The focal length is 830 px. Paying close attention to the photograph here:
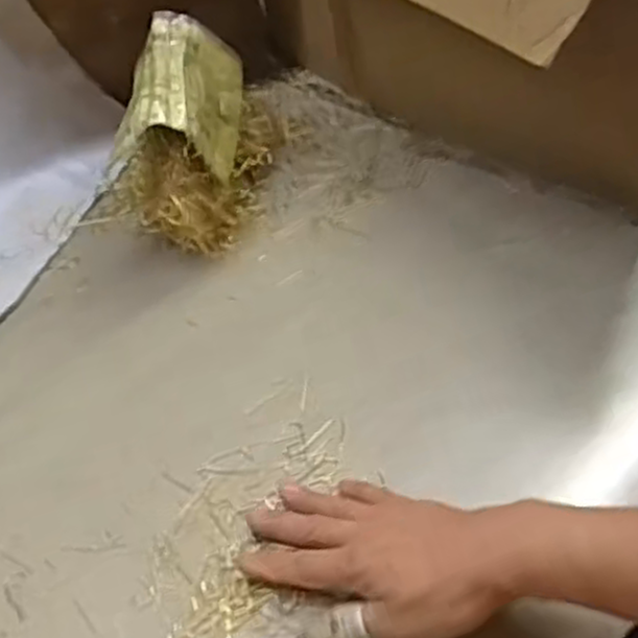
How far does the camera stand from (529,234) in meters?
0.680

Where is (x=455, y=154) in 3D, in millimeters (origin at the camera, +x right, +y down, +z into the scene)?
(132, -160, 783)

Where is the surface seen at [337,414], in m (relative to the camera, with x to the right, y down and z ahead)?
(0.013, 0.065, 0.579)

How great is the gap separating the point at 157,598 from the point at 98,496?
9.4 cm

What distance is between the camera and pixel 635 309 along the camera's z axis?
2.113 ft

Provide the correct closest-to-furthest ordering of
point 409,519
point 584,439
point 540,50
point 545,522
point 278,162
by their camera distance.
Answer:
point 545,522 → point 409,519 → point 540,50 → point 584,439 → point 278,162

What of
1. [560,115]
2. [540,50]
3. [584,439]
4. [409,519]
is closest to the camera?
[409,519]

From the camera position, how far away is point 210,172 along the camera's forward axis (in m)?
0.716

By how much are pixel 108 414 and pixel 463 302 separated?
27.5 cm

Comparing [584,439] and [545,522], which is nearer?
[545,522]

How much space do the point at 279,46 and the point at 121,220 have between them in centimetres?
31.6

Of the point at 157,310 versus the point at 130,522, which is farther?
the point at 157,310

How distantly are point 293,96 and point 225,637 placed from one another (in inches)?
24.45

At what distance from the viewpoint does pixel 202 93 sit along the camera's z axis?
0.708 meters

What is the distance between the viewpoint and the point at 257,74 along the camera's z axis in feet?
3.274

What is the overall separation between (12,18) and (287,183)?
0.336 meters

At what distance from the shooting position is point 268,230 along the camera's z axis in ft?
2.459

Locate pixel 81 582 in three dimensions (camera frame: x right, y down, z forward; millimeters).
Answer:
(-143, 158, 530)

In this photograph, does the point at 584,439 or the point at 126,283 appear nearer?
the point at 584,439

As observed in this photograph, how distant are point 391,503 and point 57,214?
0.491m

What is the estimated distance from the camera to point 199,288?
2.328ft

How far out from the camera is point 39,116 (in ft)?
2.798

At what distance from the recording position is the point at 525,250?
66.8 cm
